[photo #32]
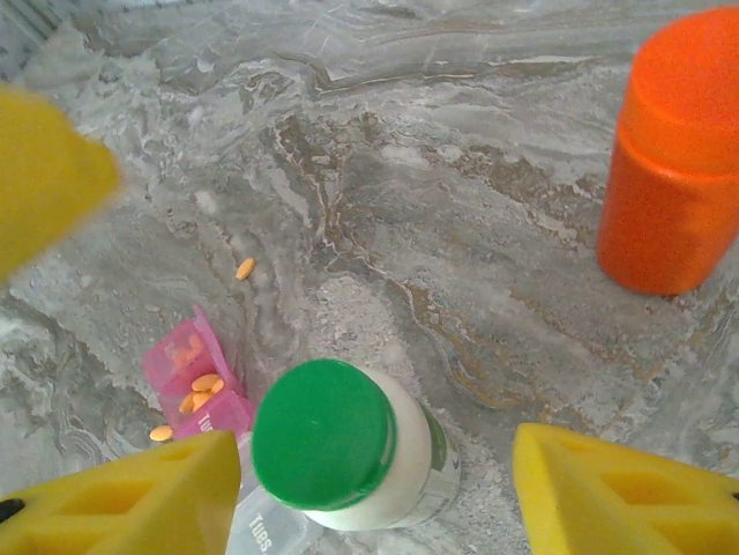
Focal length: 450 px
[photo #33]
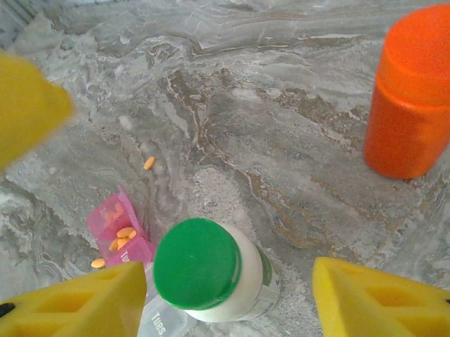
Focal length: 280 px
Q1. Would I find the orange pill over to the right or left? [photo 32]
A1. left

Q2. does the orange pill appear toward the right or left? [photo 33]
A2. left

